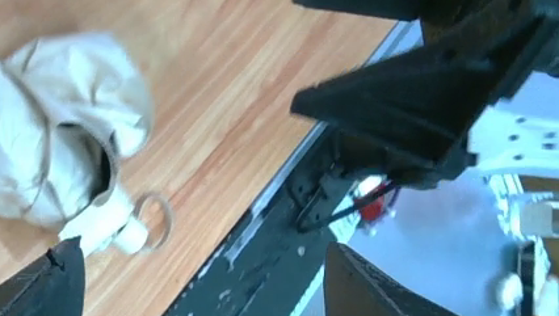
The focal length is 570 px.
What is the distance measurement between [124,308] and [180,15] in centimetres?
25.9

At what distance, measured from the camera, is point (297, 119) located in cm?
61.0

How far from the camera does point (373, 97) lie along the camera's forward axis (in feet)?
0.919

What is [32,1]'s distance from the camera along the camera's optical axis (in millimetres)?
402

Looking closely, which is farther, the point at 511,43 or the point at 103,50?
the point at 103,50

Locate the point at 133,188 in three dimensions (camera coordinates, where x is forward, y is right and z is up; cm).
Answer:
(45.9, -12.2, -2.5)

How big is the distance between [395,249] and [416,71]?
0.498 meters

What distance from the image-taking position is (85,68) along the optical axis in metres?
0.379

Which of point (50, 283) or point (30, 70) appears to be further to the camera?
point (30, 70)

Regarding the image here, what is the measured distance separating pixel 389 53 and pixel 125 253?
445mm

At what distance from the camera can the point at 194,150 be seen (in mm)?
508

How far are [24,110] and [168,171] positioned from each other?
0.178 meters

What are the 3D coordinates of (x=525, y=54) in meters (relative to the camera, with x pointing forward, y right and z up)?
(0.239, 0.096, 0.041)

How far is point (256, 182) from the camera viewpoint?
0.563m

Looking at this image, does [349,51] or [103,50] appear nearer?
[103,50]

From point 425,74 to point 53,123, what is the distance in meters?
0.214

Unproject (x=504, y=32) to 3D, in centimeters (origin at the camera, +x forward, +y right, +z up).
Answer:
(23.4, 8.6, 4.9)

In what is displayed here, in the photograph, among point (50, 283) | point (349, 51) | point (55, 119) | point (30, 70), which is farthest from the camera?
point (349, 51)

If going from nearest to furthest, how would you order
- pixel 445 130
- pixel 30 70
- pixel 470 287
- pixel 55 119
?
1. pixel 445 130
2. pixel 55 119
3. pixel 30 70
4. pixel 470 287

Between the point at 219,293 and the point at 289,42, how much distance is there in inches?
10.59

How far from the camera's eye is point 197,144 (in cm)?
51.0

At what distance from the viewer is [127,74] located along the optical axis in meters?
0.397

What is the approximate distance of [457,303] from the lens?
84.3 cm
